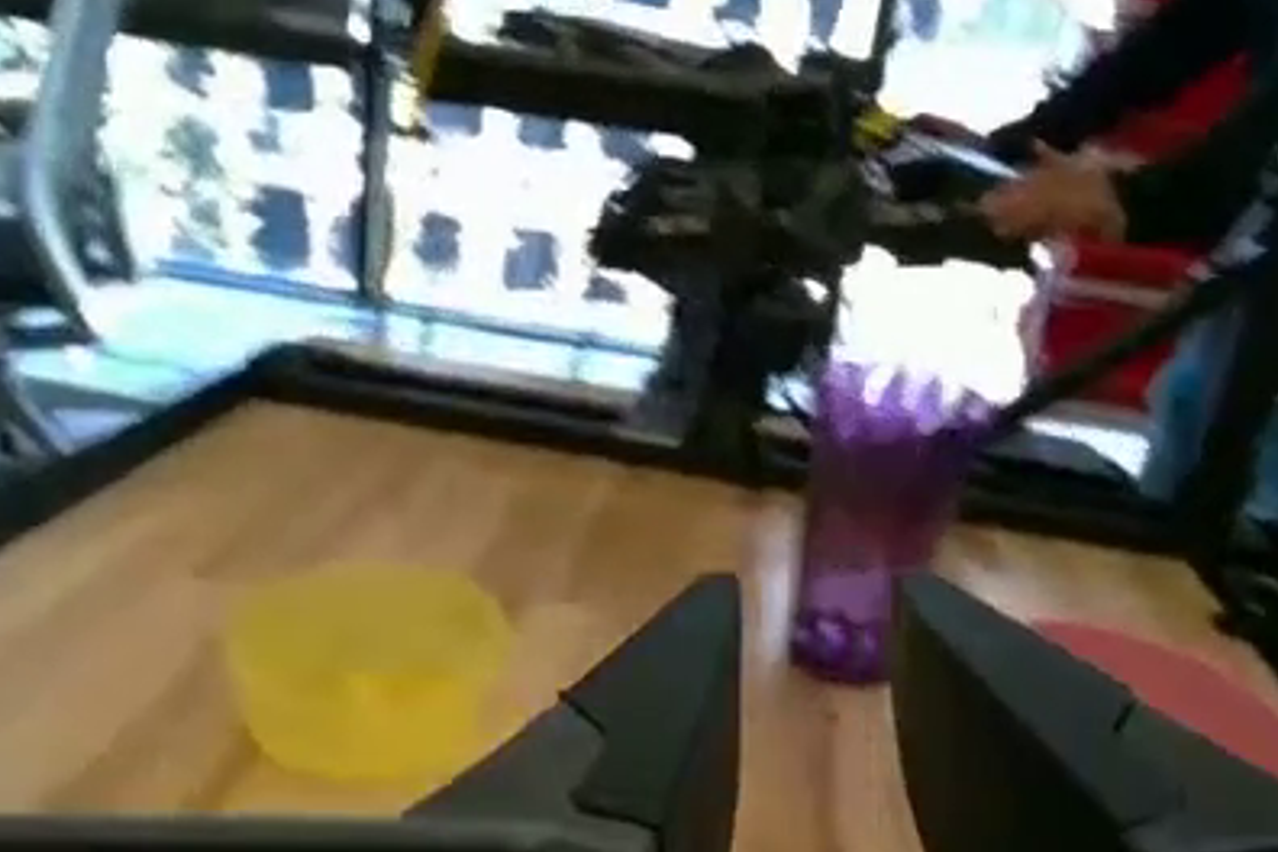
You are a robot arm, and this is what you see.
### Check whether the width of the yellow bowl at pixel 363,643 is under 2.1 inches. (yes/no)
No.

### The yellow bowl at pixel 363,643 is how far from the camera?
Somewhere near 0.47 meters.

